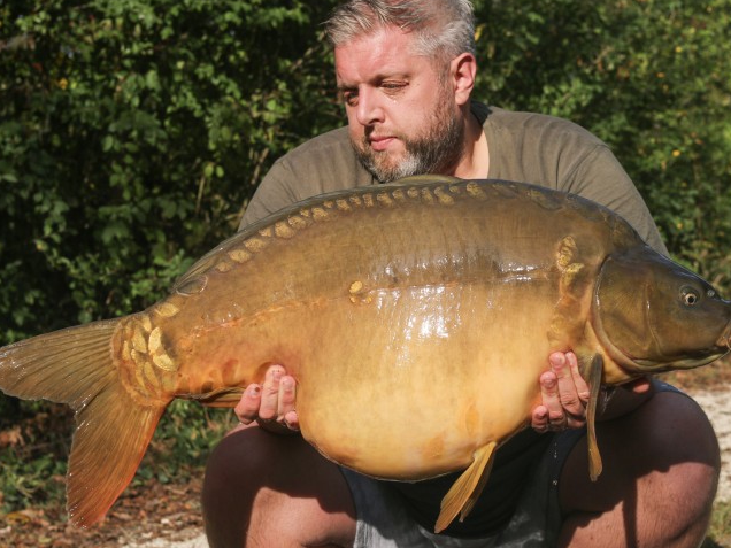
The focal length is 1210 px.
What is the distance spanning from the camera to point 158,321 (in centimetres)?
223

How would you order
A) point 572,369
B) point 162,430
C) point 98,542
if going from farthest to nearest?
point 162,430 → point 98,542 → point 572,369

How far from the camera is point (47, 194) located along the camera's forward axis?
5.68 metres

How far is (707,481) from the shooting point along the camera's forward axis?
2604 mm

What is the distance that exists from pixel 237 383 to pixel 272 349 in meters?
0.10

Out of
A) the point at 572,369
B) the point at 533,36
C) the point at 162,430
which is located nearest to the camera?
the point at 572,369

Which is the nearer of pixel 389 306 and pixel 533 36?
pixel 389 306

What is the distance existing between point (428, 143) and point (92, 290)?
343 cm

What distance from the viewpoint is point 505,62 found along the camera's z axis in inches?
313

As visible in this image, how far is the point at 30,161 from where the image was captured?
18.4 ft

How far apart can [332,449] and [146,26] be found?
13.7 ft

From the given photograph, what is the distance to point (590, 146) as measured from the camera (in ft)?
9.51

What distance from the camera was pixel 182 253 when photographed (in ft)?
19.9

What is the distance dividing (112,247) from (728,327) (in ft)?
14.0

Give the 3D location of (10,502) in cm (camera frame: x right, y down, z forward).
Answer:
(-146, 94, 505)

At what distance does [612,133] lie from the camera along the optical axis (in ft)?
29.1

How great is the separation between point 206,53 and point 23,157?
1.24 metres

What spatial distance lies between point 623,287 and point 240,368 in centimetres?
72

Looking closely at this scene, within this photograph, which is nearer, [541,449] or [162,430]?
[541,449]

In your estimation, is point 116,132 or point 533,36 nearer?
point 116,132

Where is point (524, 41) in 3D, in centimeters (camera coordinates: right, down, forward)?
(106, -155, 800)

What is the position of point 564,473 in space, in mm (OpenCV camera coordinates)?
(438, 439, 2641)

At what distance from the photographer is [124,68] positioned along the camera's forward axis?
19.8ft
